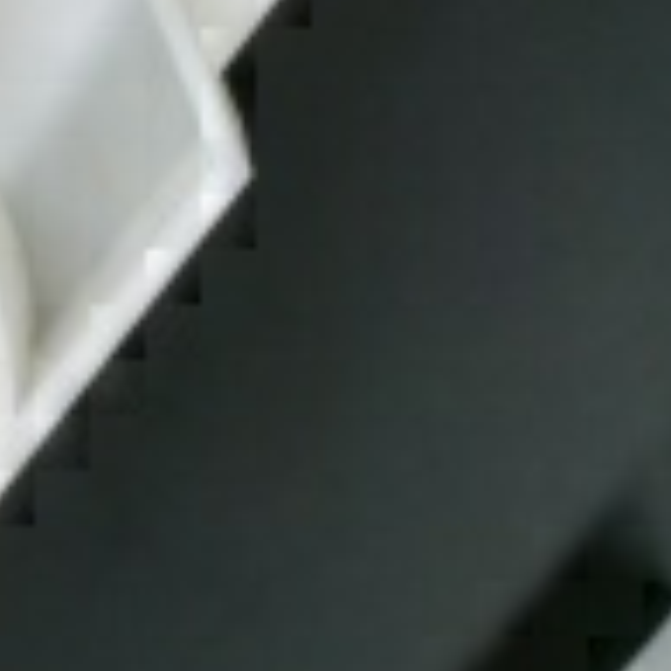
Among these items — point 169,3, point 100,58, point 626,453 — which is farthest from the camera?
point 626,453

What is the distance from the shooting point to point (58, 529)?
20.1 cm

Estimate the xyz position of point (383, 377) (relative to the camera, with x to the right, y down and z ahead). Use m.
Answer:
(0.009, 0.004, 0.205)

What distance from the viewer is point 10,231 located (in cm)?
18.6

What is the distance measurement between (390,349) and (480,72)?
0.03 m

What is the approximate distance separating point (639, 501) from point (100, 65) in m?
0.11

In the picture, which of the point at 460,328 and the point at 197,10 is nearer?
the point at 197,10

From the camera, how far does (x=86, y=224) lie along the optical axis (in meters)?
0.19

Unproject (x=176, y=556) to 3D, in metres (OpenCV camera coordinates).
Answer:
(-0.030, 0.024, 0.205)

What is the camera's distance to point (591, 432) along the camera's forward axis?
21.3 cm

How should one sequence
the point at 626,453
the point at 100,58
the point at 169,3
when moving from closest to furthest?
the point at 169,3 → the point at 100,58 → the point at 626,453

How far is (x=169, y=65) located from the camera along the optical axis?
0.621 ft

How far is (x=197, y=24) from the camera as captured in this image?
6.97 inches

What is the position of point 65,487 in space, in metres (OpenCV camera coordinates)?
(-0.050, 0.016, 0.200)

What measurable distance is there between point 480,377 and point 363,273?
0.083 ft

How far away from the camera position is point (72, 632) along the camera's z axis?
0.20m

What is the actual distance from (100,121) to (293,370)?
4.4 centimetres

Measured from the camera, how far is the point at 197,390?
0.20 meters

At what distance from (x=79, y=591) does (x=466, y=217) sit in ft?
0.27

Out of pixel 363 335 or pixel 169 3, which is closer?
pixel 169 3

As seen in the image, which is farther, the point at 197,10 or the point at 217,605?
the point at 217,605

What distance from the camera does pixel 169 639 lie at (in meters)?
0.21
